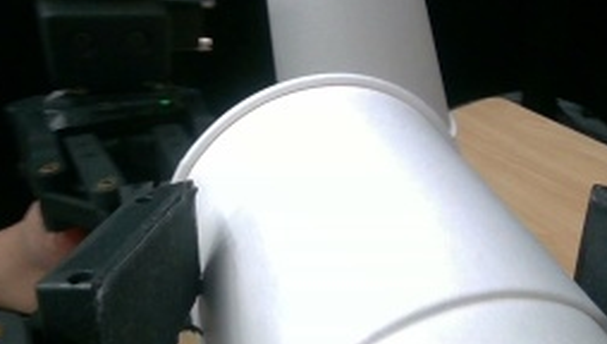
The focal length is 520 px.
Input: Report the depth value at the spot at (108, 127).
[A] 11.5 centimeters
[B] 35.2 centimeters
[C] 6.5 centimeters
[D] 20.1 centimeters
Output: D
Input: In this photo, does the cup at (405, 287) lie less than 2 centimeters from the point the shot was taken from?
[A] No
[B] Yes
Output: A
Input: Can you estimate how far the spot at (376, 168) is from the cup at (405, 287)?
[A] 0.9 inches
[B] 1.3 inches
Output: A
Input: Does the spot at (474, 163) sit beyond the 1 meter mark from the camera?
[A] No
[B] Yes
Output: A
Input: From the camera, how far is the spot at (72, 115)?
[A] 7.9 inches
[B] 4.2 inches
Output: A
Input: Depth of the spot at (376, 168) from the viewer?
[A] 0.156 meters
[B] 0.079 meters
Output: B
